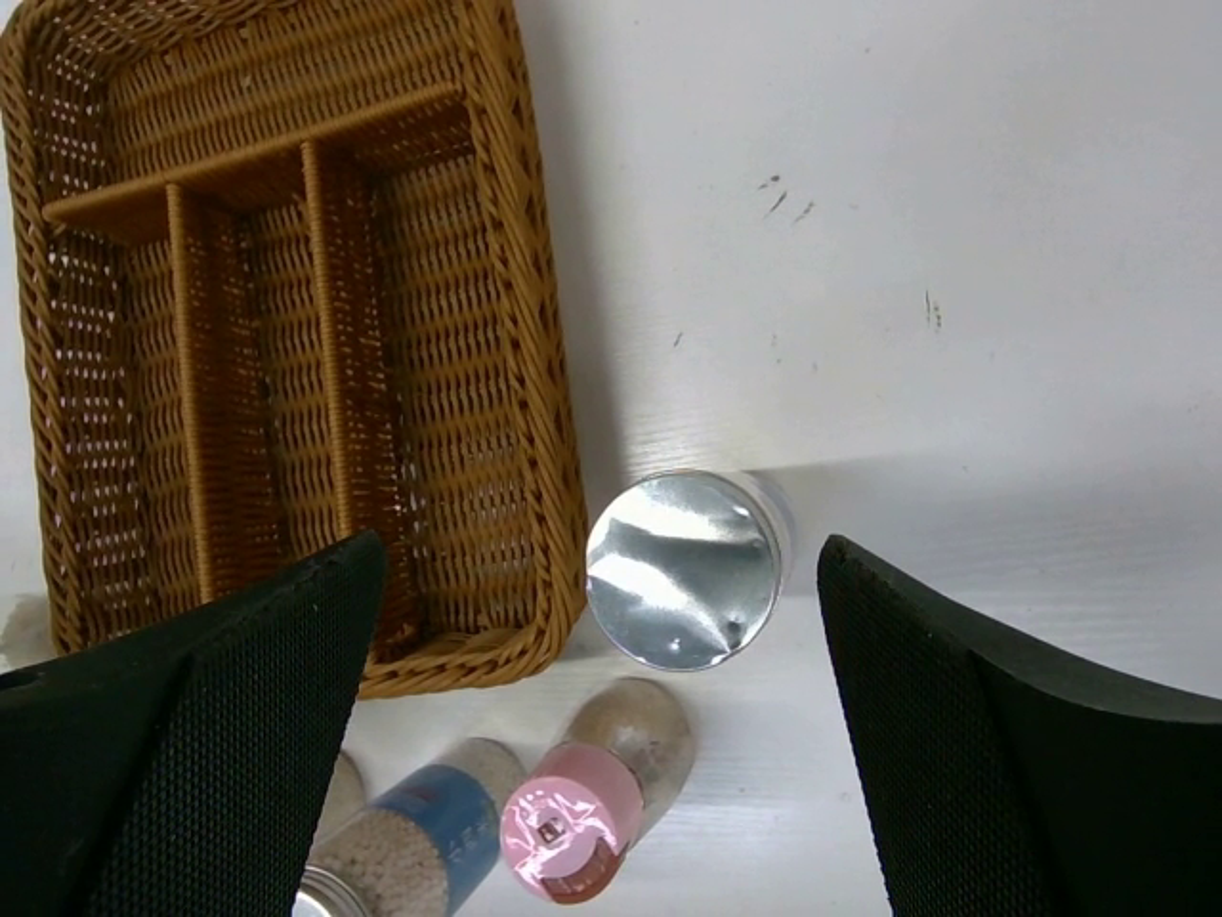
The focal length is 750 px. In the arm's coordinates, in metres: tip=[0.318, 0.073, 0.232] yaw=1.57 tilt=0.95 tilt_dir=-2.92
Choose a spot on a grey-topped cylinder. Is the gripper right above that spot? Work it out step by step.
Grey-topped cylinder: pixel (690, 553)
Where the gripper would land: (677, 531)
Offset right in the image: about 0.004 m
Offset up in the image: about -0.006 m
Image right, in the arm's axes = (cos(yaw), sin(yaw)) = (cos(1.57), sin(1.57)) = (0.001, 1.000)
Image up, in the arm's axes = (-sin(yaw), cos(yaw)) = (-1.000, 0.001)
Move = offset right * image right + offset up * image up = 0.004 * (0.001, 1.000) + (-0.006) * (-1.000, 0.001) = (0.006, 0.004) m
Target = tip + move = (0.318, 0.073) + (0.006, 0.004) = (0.324, 0.077) m
Length of the move = sqrt(0.006^2 + 0.004^2) = 0.007 m
Lined up (within 0.02 m)? 0.007 < 0.02, so yes
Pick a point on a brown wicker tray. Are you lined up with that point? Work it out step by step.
Brown wicker tray: pixel (291, 323)
Where the gripper would land: (677, 531)
Offset right in the image: about -0.253 m
Offset up in the image: about 0.103 m
Image right, in the arm's axes = (cos(yaw), sin(yaw)) = (cos(1.57), sin(1.57)) = (0.001, 1.000)
Image up, in the arm's axes = (-sin(yaw), cos(yaw)) = (-1.000, 0.001)
Move = offset right * image right + offset up * image up = -0.253 * (0.001, 1.000) + 0.103 * (-1.000, 0.001) = (-0.103, -0.253) m
Target = tip + move = (0.318, 0.073) + (-0.103, -0.253) = (0.215, -0.180) m
Length of the move = sqrt((-0.103)^2 + (-0.253)^2) = 0.273 m
Lined up (within 0.02 m)? 0.273 >= 0.02, so no
